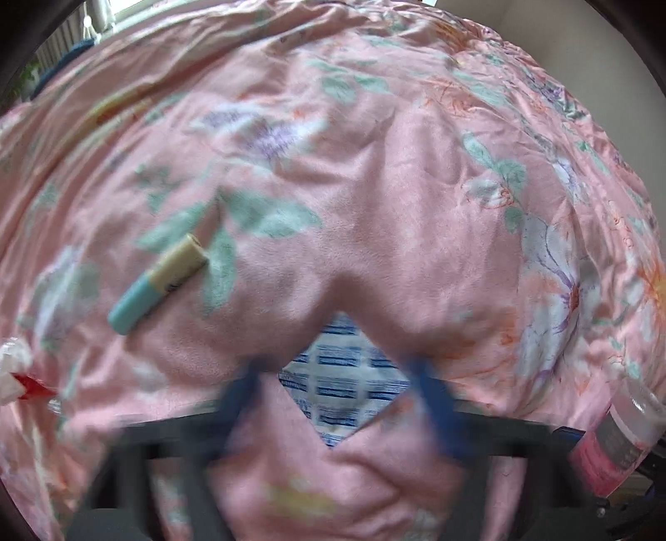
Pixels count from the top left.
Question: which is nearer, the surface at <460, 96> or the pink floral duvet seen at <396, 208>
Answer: pink floral duvet seen at <396, 208>

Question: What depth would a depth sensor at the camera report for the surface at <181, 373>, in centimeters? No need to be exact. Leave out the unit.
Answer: 10

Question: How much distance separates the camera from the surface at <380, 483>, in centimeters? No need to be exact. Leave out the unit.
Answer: 9

